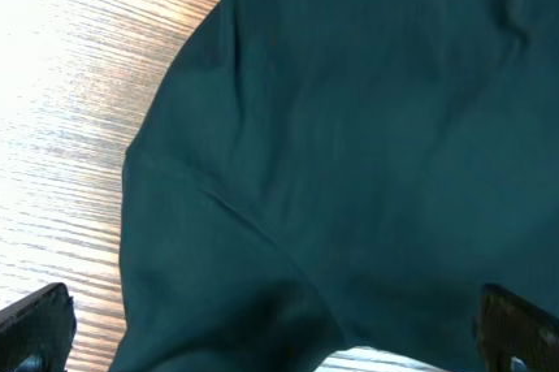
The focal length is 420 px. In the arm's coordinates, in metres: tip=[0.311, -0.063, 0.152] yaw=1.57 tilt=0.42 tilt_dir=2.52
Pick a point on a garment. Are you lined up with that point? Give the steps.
Garment: pixel (411, 143)
Going straight down, the gripper lands at: (207, 180)
Offset right in the image: about 0.138 m
Offset up in the image: about 0.020 m
Image right, in the arm's axes = (cos(yaw), sin(yaw)) = (cos(1.57), sin(1.57)) = (0.001, 1.000)
Image up, in the arm's axes = (-sin(yaw), cos(yaw)) = (-1.000, 0.001)
Move = offset right * image right + offset up * image up = 0.138 * (0.001, 1.000) + 0.020 * (-1.000, 0.001) = (-0.020, 0.138) m
Target = tip + move = (0.311, -0.063) + (-0.020, 0.138) = (0.291, 0.075) m
Length of the move = sqrt((-0.020)^2 + 0.138^2) = 0.139 m
Lined up (within 0.02 m)? 0.139 >= 0.02, so no
